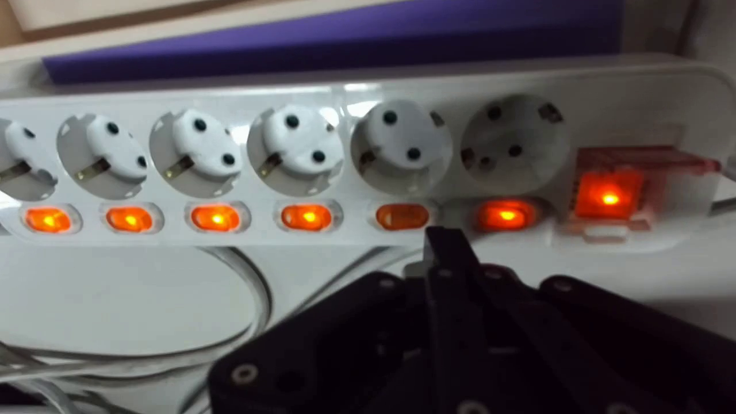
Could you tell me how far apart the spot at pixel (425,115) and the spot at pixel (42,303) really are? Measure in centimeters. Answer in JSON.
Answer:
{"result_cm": 27.7}
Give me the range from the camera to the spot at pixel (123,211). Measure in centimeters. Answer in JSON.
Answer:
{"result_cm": 19.1}
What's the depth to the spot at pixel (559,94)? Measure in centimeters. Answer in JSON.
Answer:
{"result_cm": 14.5}
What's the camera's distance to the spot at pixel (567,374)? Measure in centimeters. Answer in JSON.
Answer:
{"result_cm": 7.9}
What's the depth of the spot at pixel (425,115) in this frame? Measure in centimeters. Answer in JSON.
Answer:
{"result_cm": 16.5}
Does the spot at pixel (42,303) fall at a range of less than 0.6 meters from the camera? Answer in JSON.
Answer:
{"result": true}
